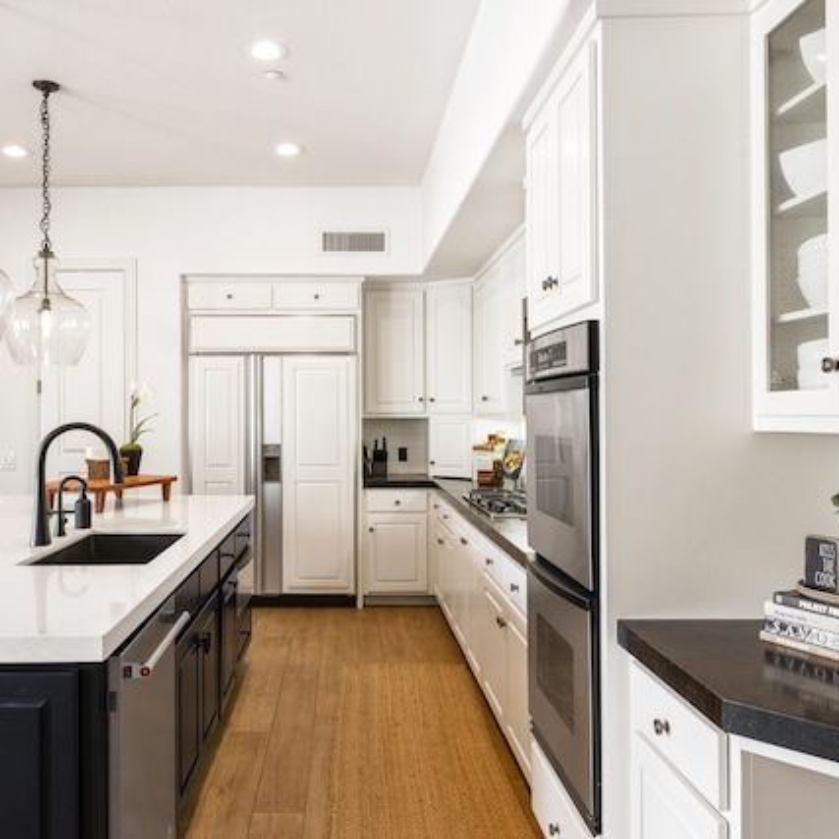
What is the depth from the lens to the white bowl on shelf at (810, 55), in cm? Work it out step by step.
Opposite edges: (816, 30), (817, 82)
Physical size across the view ~ 10.6 cm
Apparent size = sqrt((817 - 816)**2 + (82 - 30)**2) = 52 px
Focal length ~ 740 px
Distance = focal length * physical size / apparent size = 740 * 10.6 / 52 = 150.8 cm
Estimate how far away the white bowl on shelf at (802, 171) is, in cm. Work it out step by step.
Opposite edges: (802, 144), (802, 197)
Physical size across the view ~ 10.9 cm
Apparent size = 197 - 144 = 53 px
Distance = focal length * physical size / apparent size = 740 * 10.9 / 53 = 152.2 cm
